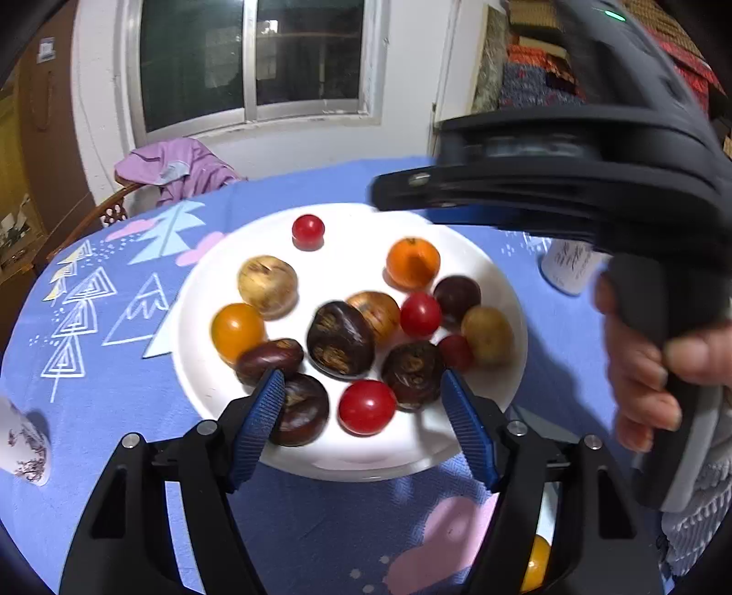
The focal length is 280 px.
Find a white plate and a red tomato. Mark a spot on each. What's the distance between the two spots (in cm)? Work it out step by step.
White plate: at (431, 439), depth ≈ 13.8 cm
Red tomato: at (367, 407), depth ≈ 13.5 cm
Offset in the image plane ≈ 4.2 cm
Depth offset = 13.8 - 13.5 = 0.3 cm
Total distance = sqrt(offset in the image plane^2 + depth offset^2) = sqrt(4.2^2 + 0.3^2) = 4.2 cm
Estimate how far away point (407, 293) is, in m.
0.237
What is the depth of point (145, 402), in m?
0.151
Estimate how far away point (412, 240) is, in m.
0.222
